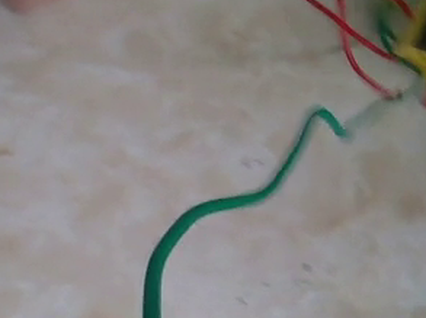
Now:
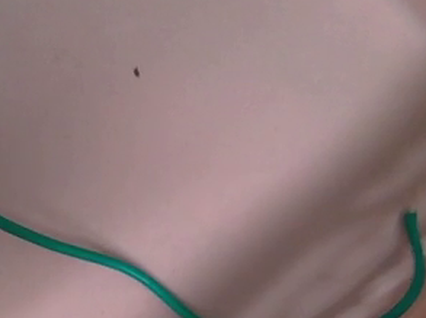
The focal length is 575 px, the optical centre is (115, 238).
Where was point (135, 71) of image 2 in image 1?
out of view
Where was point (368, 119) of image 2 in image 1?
out of view
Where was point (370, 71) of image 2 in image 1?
out of view
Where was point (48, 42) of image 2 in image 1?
out of view
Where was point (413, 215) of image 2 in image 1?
out of view
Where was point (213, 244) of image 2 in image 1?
out of view
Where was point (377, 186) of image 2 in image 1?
out of view
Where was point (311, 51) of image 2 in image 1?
out of view
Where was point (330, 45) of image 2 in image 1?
out of view
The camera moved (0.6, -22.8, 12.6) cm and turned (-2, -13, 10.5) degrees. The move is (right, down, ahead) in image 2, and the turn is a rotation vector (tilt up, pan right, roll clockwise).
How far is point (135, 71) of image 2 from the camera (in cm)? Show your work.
Match in image 1: out of view, so can't triangulate
Estimated depth ≈ 15.3 cm
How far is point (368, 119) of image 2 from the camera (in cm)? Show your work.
Match in image 1: out of view, so can't triangulate
Estimated depth ≈ 15.7 cm
